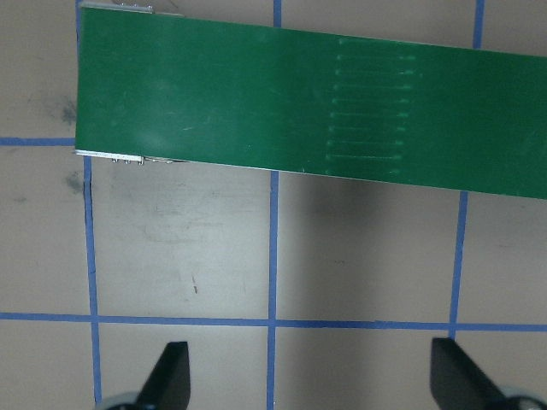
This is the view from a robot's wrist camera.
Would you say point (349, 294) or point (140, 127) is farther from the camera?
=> Point (349, 294).
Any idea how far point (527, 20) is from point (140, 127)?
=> 0.476 m.
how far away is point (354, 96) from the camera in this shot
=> 0.427 m.
